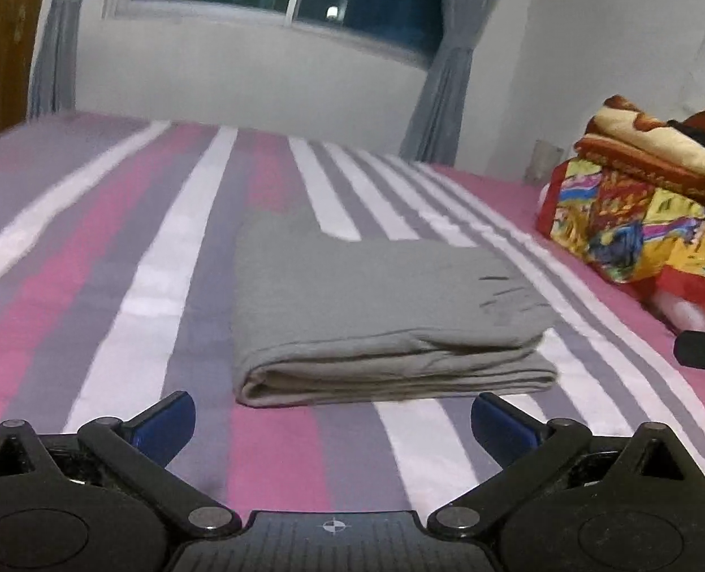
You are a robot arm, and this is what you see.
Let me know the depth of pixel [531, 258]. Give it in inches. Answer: around 27.8 inches
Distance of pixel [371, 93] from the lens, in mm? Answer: around 1912 millimeters
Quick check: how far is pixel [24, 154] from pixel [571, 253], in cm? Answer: around 114.9 centimeters
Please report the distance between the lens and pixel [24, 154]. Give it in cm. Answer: around 58.6 centimeters
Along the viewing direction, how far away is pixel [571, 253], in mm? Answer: around 851 millimeters
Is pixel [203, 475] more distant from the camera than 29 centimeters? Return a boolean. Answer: false
